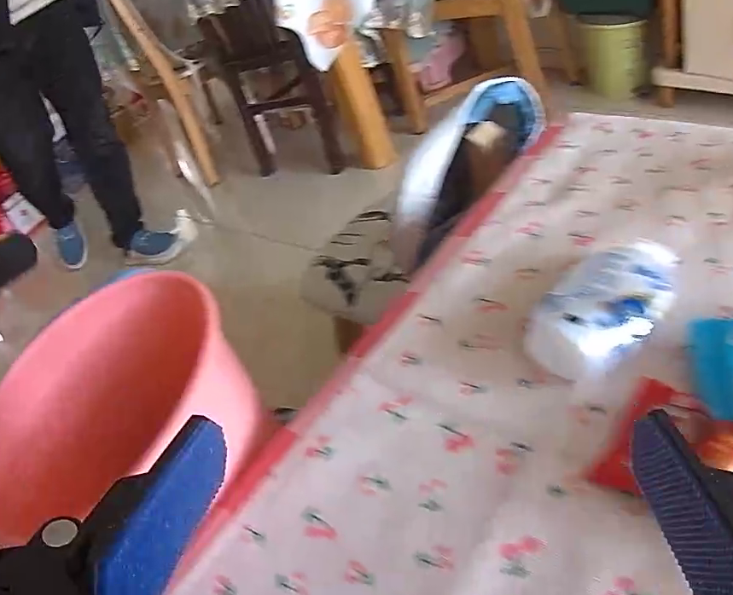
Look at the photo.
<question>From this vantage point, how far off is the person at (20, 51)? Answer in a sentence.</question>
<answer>The person at (20, 51) sits 1.09 m from the camera.</answer>
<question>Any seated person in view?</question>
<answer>No</answer>
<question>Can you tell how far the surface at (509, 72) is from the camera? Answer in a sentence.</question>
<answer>The surface at (509, 72) is at a depth of 1.69 m.</answer>
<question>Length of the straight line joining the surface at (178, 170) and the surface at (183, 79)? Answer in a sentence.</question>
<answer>The vector from the surface at (178, 170) to the surface at (183, 79) has a length of 0.53 m.</answer>
